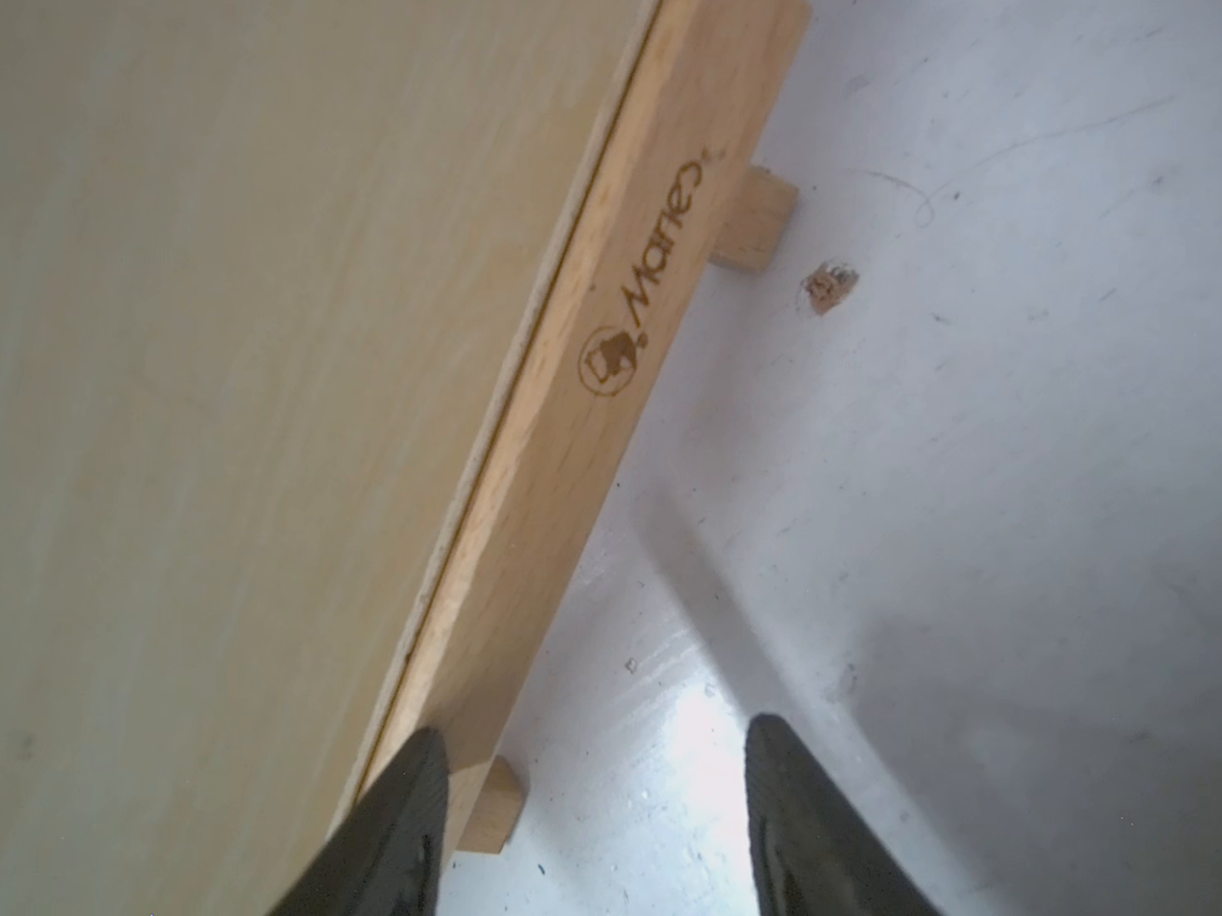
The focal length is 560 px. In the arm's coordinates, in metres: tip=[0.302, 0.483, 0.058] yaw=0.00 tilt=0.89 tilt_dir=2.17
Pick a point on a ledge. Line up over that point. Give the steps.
Ledge: at (585, 402)
Where the gripper would land: (667, 709)
Gap right in the image: about 0.012 m, ignoring height (the point only appears left of the landing spot because of the viewpoint)
Gap up in the image: about 0.052 m
Image right, in the arm's axes = (cos(yaw), sin(yaw)) = (cos(0.00), sin(0.00)) = (1.000, 0.000)
Image up, in the arm's axes = (-sin(yaw), cos(yaw)) = (0.000, 1.000)
Move = gap right * image right + gap up * image up = 0.012 * (1.000, 0.000) + 0.052 * (0.000, 1.000) = (0.012, 0.052) m
New position = tip + move = (0.302, 0.483) + (0.012, 0.052) = (0.314, 0.535) m
Distance to move = sqrt(0.012^2 + 0.052^2) = 0.053 m
Lined up before moving (within 0.02 m)? 0.053 >= 0.02, so no
